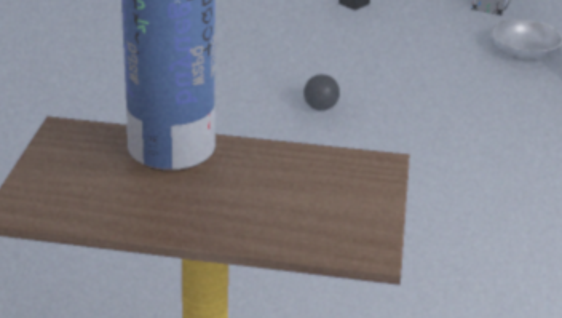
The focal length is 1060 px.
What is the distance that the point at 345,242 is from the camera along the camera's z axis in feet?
1.912

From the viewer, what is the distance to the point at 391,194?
24.54 inches

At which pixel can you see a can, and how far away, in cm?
(170, 48), 58.5 cm

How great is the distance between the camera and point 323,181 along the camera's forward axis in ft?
2.074

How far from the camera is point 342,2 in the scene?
1.372m

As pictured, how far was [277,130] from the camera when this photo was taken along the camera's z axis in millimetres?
1108

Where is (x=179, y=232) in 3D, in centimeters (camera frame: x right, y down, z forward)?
(-5.6, 4.0, 58.4)

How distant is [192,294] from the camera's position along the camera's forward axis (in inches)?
25.61

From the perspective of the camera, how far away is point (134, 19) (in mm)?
582

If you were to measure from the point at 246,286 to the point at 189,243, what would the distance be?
1.059 ft

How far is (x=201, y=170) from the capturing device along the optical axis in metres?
0.637

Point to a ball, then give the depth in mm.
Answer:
(321, 91), 1118 mm

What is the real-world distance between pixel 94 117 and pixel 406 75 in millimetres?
359

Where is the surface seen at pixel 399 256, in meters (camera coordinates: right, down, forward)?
(0.064, 0.052, 0.574)
